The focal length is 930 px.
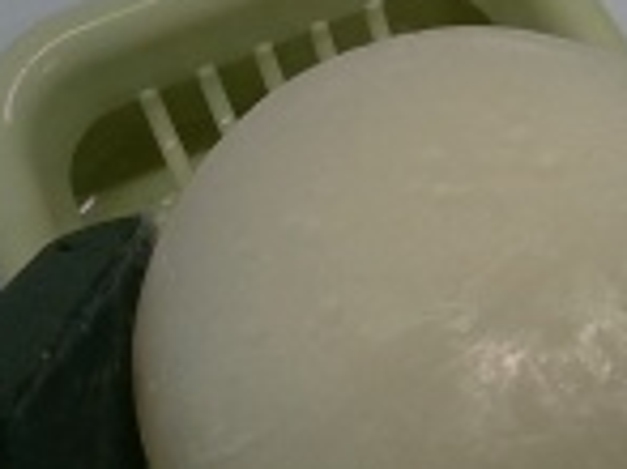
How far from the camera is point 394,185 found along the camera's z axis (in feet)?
0.250

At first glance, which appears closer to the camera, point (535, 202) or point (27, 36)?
point (535, 202)

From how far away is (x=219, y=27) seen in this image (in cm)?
12.7

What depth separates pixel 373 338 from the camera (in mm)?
72

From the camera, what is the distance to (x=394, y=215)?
75 mm

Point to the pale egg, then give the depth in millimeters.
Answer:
(484, 368), 70 millimeters

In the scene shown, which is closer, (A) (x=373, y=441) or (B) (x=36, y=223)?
(A) (x=373, y=441)

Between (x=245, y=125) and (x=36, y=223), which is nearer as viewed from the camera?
(x=245, y=125)

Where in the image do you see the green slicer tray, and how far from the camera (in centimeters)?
(108, 95), 12.8 centimeters

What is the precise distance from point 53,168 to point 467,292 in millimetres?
69

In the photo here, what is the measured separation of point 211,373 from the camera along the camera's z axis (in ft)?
0.251

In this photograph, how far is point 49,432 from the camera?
0.072 meters

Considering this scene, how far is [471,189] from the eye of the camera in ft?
0.246

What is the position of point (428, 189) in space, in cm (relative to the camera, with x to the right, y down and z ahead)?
(1.0, -0.4, 7.6)

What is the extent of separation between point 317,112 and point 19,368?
3.3 centimetres

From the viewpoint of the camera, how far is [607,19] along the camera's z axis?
12.0 centimetres

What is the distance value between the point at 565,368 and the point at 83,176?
3.35 inches

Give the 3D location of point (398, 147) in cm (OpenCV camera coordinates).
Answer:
(0.7, -0.7, 7.8)
